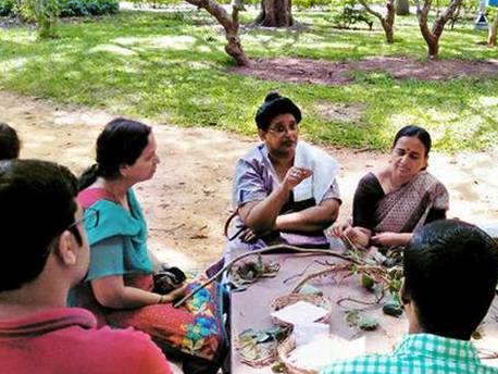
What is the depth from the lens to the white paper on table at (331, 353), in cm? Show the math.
Opposite edges: (291, 365), (365, 337)
Real size parallel to the image plane: about 24.9 cm
Size in the image = sqrt((365 - 291)^2 + (365 - 337)^2) = 79 px
Focal length: about 610 px
Depth = focal length * real size / size in the image = 610 * 24.9 / 79 = 192.3 cm
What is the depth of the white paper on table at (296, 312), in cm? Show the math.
Opposite edges: (271, 316), (327, 310)
Real size parallel to the image plane: about 19.4 cm
Size in the image = sqrt((327 - 271)^2 + (316 - 310)^2) = 56 px
Depth = focal length * real size / size in the image = 610 * 19.4 / 56 = 211.3 cm
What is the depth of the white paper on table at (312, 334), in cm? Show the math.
Opposite edges: (290, 336), (329, 325)
Real size parallel to the image plane: about 13.5 cm
Size in the image = sqrt((329 - 290)^2 + (336 - 325)^2) = 41 px
Depth = focal length * real size / size in the image = 610 * 13.5 / 41 = 200.9 cm
